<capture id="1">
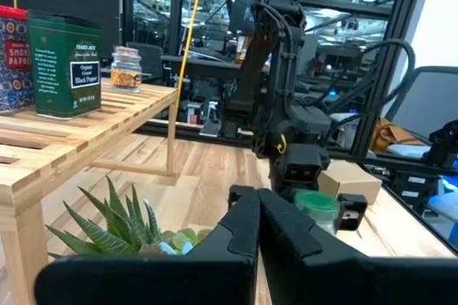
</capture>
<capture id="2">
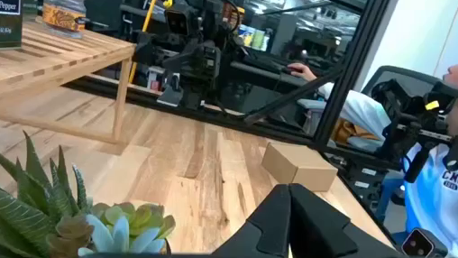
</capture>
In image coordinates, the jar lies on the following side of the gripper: left.
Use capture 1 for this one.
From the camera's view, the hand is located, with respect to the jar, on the right.
